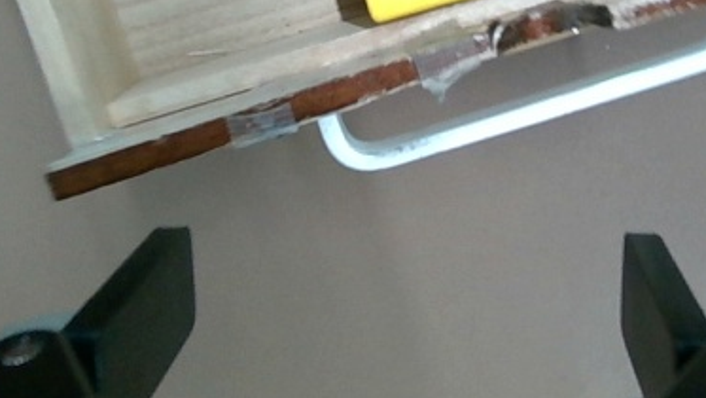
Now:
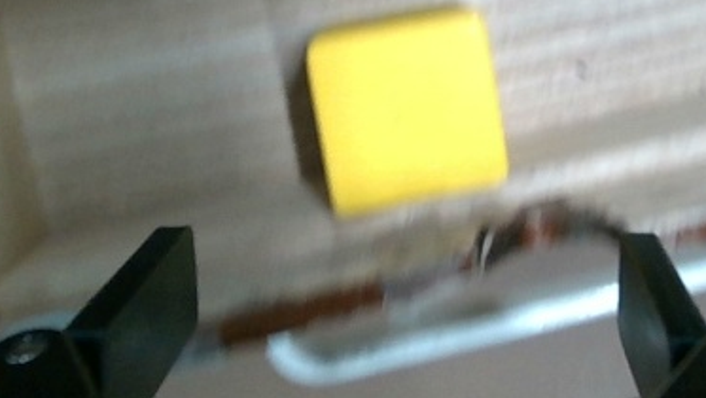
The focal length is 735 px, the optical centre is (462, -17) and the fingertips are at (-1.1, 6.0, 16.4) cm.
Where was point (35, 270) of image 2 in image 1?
[137, 94]
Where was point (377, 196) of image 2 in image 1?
[406, 8]
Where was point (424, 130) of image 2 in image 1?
out of view
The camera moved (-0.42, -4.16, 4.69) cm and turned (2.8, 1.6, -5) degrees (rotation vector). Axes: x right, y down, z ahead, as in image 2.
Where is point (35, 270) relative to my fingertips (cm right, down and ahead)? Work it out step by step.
In image 1: (137, 94)
Lens distortion: small
Corrected for the turn = (137, 94) rotated by (-2.8, -1.6, 5) degrees = (99, 102)
Disparity in y = 102 − 270 = -168 px
Pixels from centre = 102 − (-17) = 119 px
Depth = (focal length × move down − pixels from centre × move ahead) ÷ disparity = (735 × (-4.16) − 119 × 4.69) ÷ (-168) = (-3057.6 − 558.11) ÷ (-168) = -3615.71 ÷ (-168) = 21.5 cm
Right of the camera ≈ -12.7 cm
Down from the camera ≈ 8.5 cm
From the fingertips = (right, down, depth) − fingertips = (-12.7, 8.5, 21.5) − (-1.1, 6.0, 16.4) = (-11.6, 2.5, 5.1) cm
Between the fingers? no
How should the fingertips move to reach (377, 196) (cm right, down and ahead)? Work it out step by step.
In image 1: (406, 8)
Lens distortion: small
Corrected for the turn = (406, 8) rotated by (-2.8, -1.6, 5) degrees = (382, 38)
Disparity in y = 38 − 196 = -158 px
Pixels from centre = 38 − (-17) = 55 px
Depth = (focal length × move down − pixels from centre × move ahead) ÷ disparity = (735 × (-4.16) − 55 × 4.69) ÷ (-158) = (-3057.6 − 257.95) ÷ (-158) = -3315.55 ÷ (-158) = 21.0 cm
Right of the camera = (x − centre x) × depth ÷ focal length = (377 − 462) × 21.0 ÷ 735 = -2.4 cm
Down from the camera = (y − centre y) × depth ÷ focal length = (196 − (-17)) × 21.0 ÷ 735 = 6.1 cm
From the fingertips = (right, down, depth) − fingertips = (-2.4, 6.1, 21.0) − (-1.1, 6.0, 16.4) = (-1.3, 0.1, 4.6) cm
Between the fingers? no
